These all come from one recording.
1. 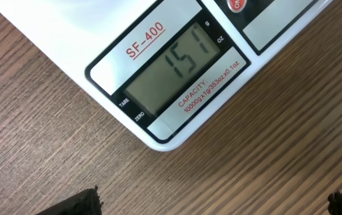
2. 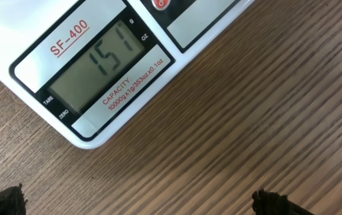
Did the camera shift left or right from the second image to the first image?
Left
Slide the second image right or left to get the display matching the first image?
Right
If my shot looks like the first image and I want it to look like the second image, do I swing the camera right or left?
Right
